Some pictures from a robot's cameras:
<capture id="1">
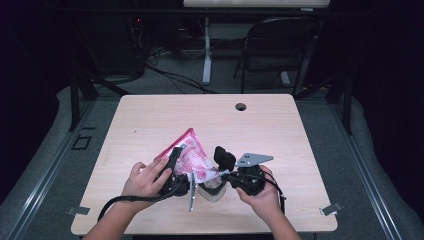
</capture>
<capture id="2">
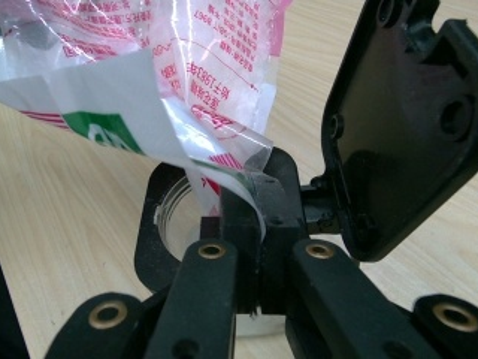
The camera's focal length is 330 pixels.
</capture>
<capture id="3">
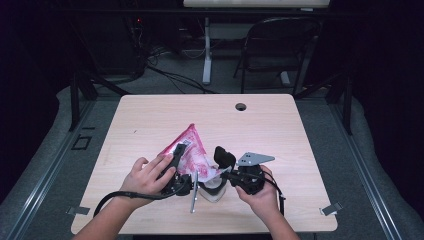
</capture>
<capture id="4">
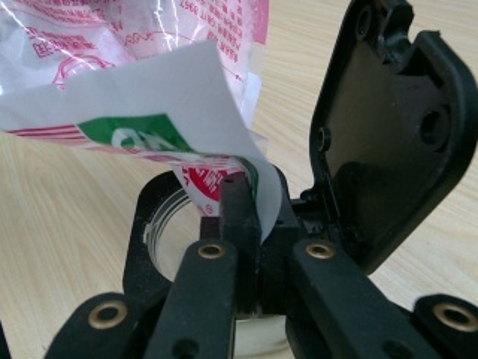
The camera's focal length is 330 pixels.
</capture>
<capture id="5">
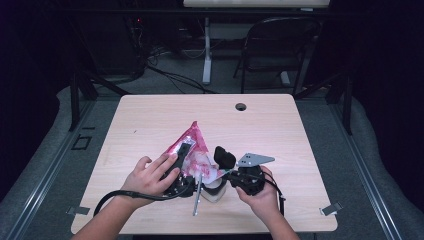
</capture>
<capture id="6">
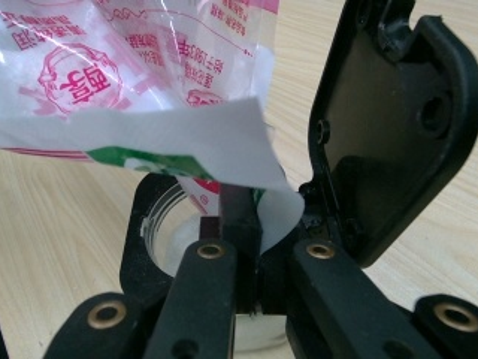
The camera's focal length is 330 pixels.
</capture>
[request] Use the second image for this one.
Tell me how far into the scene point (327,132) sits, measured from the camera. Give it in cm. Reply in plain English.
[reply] From where the picture was taken, point (327,132) is about 13.6 cm away.
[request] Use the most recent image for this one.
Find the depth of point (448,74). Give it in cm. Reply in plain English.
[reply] The camera depth at point (448,74) is 6.6 cm.
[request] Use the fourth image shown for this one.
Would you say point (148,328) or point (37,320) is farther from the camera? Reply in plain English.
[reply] Between point (148,328) and point (37,320), the object deeper in the scene is point (37,320).
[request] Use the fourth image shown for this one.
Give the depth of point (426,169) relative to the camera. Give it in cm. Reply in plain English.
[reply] The camera sees point (426,169) at a depth of 7.4 cm.
